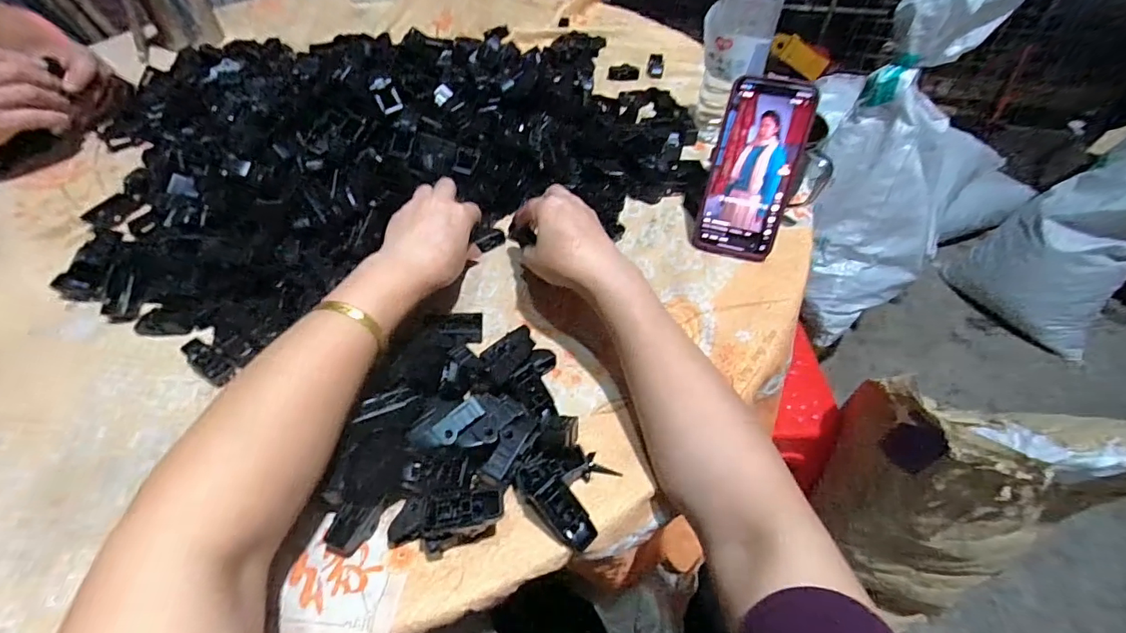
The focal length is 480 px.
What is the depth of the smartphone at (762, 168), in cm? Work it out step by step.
Opposite edges: (779, 79), (732, 257)
True size across the line of sight ≈ 17.5 cm
Size in the image = √((779 − 732)² + (257 − 79)²) = 184 px
Distance from the camera = focal length × true size / size in the image = 480 × 17.5 / 184 = 45.7 cm
